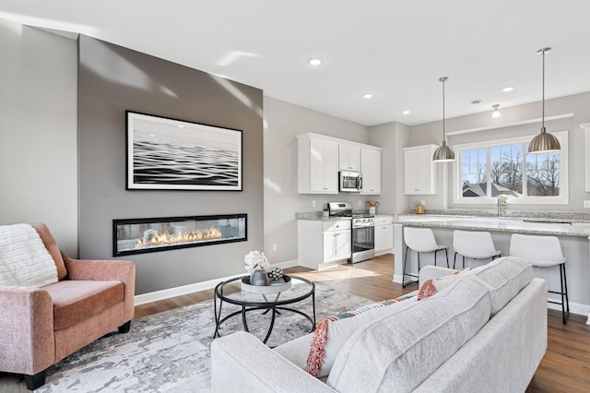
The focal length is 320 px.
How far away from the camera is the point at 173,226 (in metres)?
3.89

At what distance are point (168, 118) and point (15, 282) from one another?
7.20 feet

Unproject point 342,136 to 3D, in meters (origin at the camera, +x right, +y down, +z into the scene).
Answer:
(0.98, -1.25, 6.56)

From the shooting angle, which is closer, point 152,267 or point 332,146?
point 152,267

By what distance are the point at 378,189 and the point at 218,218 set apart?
157 inches

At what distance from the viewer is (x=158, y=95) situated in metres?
3.76

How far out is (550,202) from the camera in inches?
214

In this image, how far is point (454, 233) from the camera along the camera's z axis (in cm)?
373

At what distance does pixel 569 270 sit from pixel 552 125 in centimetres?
326

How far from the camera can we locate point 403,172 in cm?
695

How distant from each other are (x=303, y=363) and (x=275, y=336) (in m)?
1.62

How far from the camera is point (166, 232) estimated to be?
151 inches

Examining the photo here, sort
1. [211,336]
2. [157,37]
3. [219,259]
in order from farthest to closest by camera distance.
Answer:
1. [219,259]
2. [157,37]
3. [211,336]

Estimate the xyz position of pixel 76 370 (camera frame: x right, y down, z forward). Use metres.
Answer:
(-1.53, 1.22, 2.23)

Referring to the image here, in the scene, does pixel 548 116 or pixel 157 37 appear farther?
pixel 548 116

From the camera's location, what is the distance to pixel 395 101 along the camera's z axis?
544 cm

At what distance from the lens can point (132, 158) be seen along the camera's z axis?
11.5ft

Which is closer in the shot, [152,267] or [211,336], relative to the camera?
[211,336]

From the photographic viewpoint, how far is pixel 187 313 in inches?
129

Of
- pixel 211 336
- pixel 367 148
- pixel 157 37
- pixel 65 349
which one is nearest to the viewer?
pixel 65 349

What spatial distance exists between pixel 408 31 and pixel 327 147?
2755mm

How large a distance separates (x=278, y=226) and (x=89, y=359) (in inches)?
128

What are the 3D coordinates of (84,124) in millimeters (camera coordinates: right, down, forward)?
(-2153, -740, 3248)
